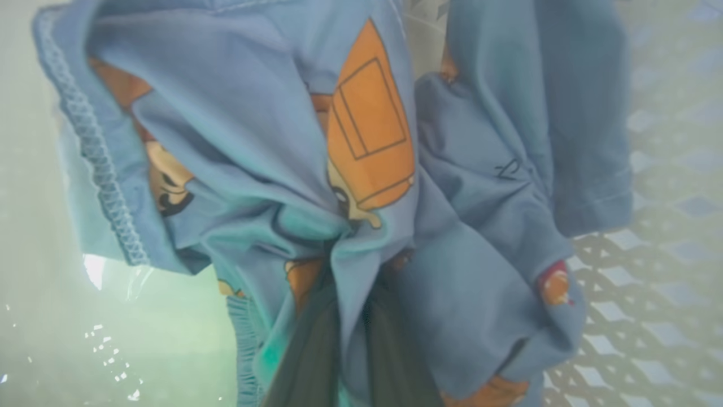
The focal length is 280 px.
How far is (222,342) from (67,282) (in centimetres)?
6.8

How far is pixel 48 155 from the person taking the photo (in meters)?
0.104

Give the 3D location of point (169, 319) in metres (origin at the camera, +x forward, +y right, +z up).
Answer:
(0.124, -0.086, -0.056)

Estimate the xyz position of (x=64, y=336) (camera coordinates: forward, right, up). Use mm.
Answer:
(110, -124, -59)

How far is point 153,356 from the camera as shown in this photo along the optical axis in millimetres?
122

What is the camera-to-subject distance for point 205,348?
129 millimetres

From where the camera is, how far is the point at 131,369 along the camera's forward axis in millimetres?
119

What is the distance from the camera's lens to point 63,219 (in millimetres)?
108

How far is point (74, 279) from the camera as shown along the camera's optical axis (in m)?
0.111

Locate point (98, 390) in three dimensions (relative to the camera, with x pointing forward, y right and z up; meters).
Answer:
(0.114, -0.113, -0.084)

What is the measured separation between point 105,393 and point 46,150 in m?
0.106

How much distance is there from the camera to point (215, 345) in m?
0.130

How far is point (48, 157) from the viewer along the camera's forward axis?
4.11 inches

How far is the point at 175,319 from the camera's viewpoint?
0.125 metres
